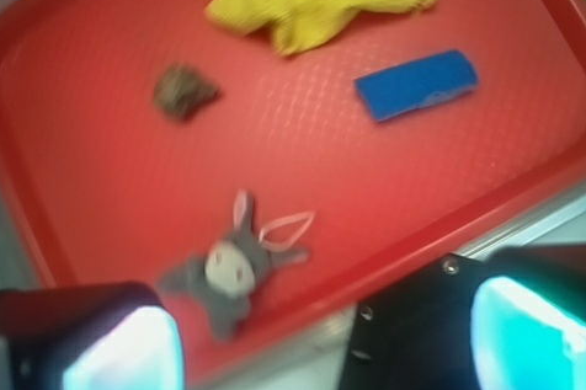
> How wide is the blue sponge, so I know how far to open the claw, in cm? Number only.
2.9
> So how long's the blue sponge, in cm? Number only.
7.1
> If I'm looking through this camera, how far away is the tray, in cm? Number only.
28.8
